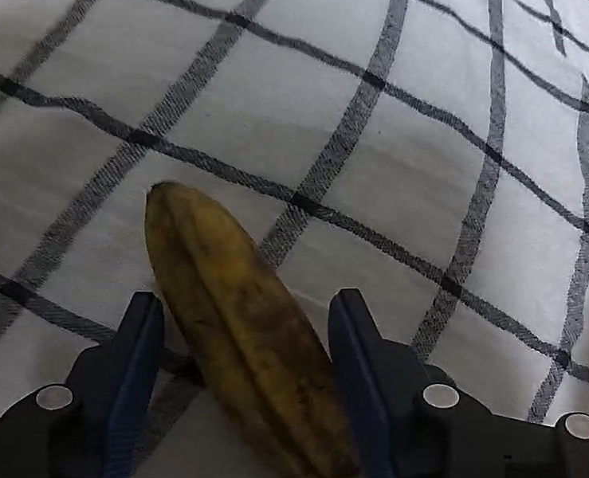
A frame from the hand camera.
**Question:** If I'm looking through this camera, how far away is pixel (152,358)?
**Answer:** Roughly 10.3cm.

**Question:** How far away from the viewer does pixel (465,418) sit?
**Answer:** Roughly 7.6cm.

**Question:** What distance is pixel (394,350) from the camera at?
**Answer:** Roughly 9.5cm.

